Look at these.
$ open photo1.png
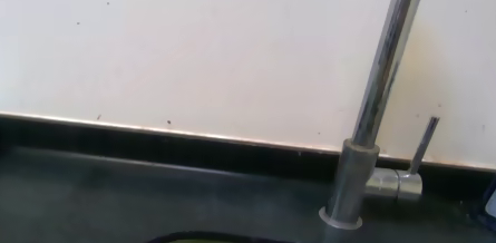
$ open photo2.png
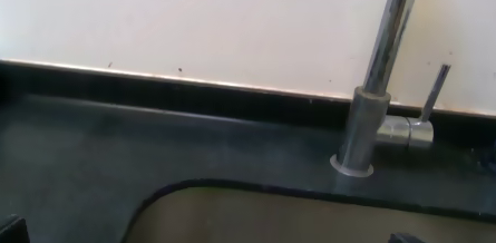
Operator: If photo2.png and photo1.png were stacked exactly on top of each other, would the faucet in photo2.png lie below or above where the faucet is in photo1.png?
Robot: above
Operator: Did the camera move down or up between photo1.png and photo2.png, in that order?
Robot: down
